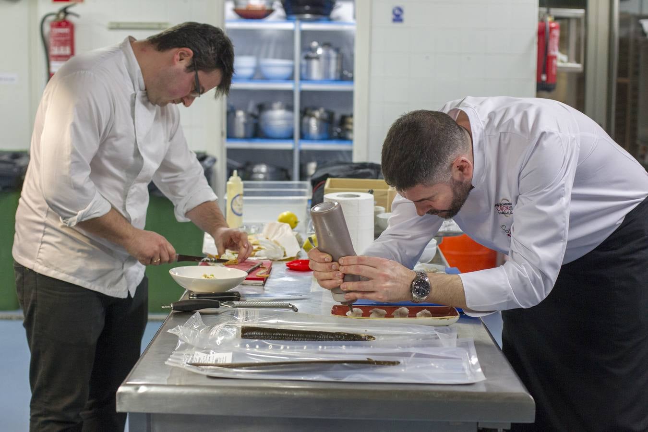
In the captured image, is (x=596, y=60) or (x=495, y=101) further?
(x=596, y=60)

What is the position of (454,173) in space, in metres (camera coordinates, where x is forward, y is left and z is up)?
(1.63, -0.33, 0.11)

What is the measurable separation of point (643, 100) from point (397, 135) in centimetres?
430

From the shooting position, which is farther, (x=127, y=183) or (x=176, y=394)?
(x=127, y=183)

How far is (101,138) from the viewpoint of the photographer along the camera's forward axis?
2.04 metres

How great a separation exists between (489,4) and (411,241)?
144 inches

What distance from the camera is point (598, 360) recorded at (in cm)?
176

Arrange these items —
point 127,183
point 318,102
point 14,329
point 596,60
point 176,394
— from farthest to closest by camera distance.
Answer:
point 318,102, point 596,60, point 14,329, point 127,183, point 176,394

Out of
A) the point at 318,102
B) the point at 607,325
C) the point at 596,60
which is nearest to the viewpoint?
the point at 607,325

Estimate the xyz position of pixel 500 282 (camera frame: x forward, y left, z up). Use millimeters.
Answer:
(1534, -413, -155)

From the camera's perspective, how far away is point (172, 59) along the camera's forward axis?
212 centimetres

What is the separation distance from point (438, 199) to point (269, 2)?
570cm

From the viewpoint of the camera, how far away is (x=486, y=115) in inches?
67.7

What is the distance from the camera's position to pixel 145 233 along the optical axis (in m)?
2.06

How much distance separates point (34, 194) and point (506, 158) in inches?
57.6

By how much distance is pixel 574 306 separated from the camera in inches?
70.4

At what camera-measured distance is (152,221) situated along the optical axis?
4371 millimetres

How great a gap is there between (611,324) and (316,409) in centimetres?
95

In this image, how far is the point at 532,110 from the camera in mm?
1652

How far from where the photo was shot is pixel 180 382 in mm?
1263

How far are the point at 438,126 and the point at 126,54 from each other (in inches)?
43.9

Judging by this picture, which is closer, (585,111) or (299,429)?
(299,429)

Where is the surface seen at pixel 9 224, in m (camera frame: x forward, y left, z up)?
(4.38, 2.10, -0.06)
